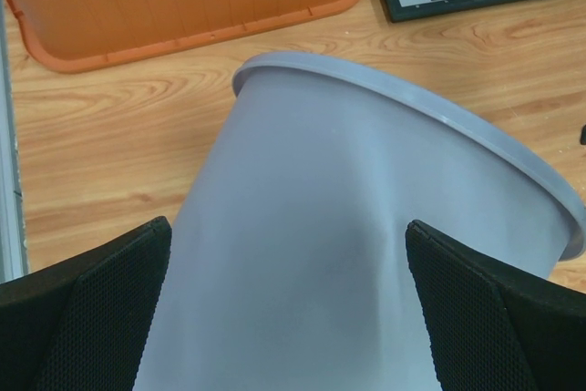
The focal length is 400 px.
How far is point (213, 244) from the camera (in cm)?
18.4
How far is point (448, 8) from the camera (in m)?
0.44
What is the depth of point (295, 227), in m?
0.17
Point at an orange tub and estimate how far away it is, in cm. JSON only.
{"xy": [111, 8], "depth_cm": 36.5}
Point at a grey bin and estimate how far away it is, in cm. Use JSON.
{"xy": [350, 156], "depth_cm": 17.0}
